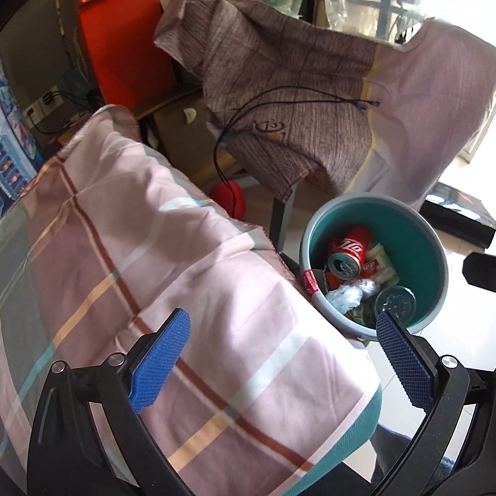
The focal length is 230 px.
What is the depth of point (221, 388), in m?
0.168
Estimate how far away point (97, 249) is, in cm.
23.9
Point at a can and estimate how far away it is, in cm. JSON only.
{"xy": [346, 262], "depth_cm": 35.9}
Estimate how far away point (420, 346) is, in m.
0.074
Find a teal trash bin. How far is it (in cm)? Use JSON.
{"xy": [412, 245], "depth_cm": 37.3}
